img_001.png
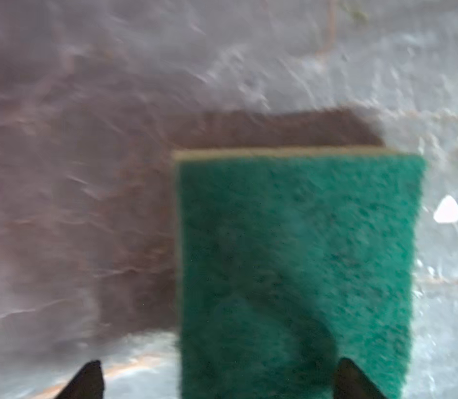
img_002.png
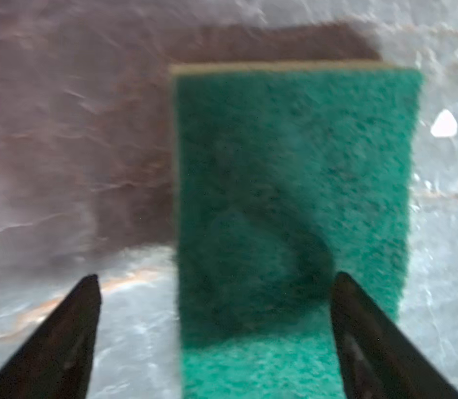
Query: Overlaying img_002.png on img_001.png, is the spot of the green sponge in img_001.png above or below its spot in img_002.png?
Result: Below.
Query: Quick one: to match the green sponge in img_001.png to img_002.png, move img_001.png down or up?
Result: Up.
